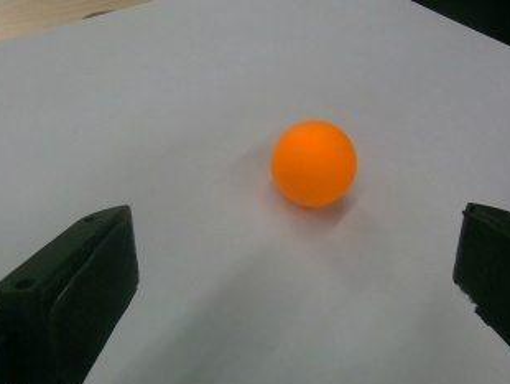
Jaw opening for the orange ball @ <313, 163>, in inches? 1.5 inches
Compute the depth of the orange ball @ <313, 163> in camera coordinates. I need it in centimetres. 15.2 centimetres
